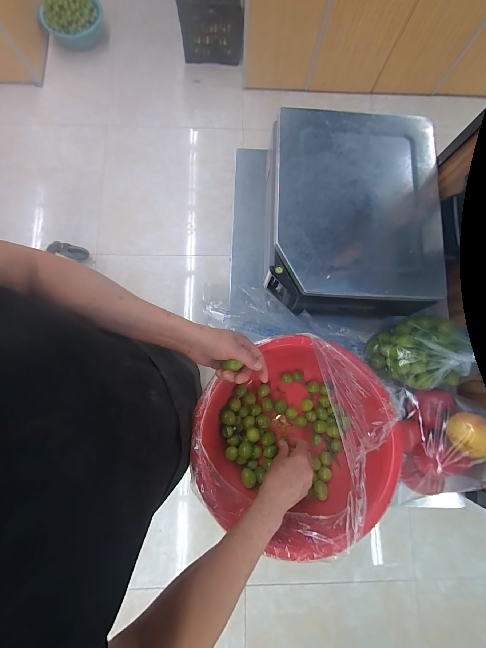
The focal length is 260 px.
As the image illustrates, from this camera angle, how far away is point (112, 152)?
4.942 ft

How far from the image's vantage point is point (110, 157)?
4.929 ft

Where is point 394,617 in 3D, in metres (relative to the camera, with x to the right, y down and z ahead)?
(0.671, 1.298, 1.154)

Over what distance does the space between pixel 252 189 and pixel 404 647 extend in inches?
74.99

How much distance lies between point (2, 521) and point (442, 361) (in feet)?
1.882

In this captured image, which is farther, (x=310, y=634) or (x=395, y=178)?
(x=310, y=634)

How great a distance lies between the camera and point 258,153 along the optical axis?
64.8 centimetres

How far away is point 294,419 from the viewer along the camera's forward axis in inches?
20.95

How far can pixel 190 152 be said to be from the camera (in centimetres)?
155.1

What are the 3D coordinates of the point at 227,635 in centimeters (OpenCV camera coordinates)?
(-6.7, 139.2, 116.7)

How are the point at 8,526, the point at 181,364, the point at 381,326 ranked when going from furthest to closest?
the point at 381,326 > the point at 181,364 > the point at 8,526

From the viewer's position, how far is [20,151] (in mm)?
1473

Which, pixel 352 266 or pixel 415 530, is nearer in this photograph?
pixel 352 266

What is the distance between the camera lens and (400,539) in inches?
47.47

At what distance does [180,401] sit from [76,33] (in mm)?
2325

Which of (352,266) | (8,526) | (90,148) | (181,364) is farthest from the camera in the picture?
(90,148)

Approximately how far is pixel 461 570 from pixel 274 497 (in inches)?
60.32

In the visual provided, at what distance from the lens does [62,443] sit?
7.55 inches

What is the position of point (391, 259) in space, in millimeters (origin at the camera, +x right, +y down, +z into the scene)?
(259, -112, 454)

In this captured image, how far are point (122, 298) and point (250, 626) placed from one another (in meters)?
1.596

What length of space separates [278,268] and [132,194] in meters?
1.379

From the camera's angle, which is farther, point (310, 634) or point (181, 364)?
point (310, 634)

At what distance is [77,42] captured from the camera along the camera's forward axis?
160.4 cm
